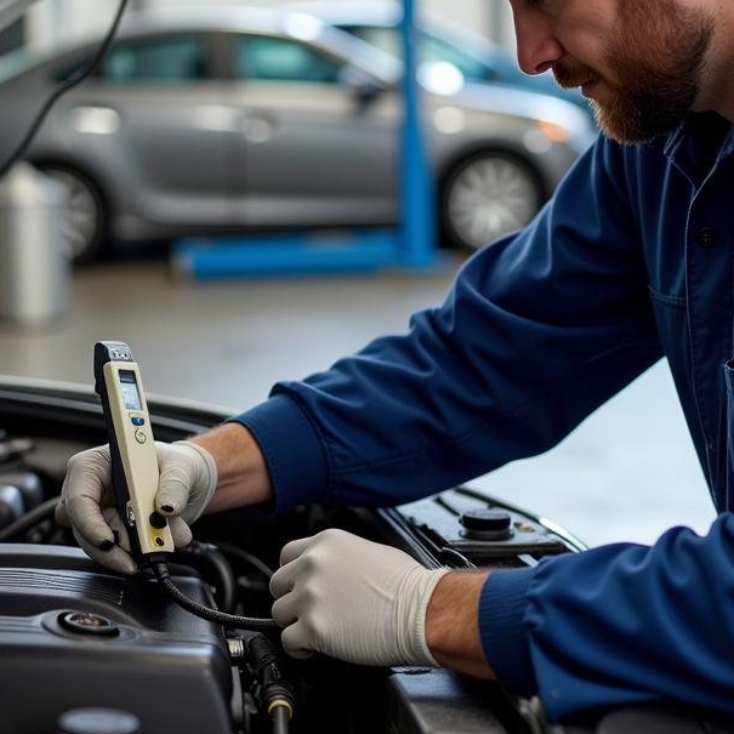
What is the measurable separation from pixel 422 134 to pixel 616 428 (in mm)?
2994

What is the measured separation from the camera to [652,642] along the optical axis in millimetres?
1051

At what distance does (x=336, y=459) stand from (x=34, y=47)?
10.6 metres

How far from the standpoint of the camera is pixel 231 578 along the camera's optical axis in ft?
5.11

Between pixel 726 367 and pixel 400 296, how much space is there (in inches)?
223

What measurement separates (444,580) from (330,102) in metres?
6.54

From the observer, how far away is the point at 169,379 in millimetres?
5242

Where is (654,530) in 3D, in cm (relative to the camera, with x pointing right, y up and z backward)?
(71, -40, -383)

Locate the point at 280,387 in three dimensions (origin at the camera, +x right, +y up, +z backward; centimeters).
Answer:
(-10, -2, -171)

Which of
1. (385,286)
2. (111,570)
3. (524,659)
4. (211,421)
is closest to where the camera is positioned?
(524,659)

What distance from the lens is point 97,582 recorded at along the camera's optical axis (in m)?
1.39

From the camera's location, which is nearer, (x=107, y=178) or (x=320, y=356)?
(x=320, y=356)

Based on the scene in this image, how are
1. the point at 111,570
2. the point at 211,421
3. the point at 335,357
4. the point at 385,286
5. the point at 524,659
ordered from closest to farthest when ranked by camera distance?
the point at 524,659 → the point at 111,570 → the point at 211,421 → the point at 335,357 → the point at 385,286

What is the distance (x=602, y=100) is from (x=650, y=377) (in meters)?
4.54

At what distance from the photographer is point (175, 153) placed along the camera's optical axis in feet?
24.5

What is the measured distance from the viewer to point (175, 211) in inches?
301

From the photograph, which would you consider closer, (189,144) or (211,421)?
(211,421)

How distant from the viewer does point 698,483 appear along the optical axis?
430 cm

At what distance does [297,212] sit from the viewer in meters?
7.72

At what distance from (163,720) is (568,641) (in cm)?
32

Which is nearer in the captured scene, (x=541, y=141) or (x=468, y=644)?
(x=468, y=644)

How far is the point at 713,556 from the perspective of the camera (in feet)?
3.42

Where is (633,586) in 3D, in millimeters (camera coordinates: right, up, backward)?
(184, -151, -1070)
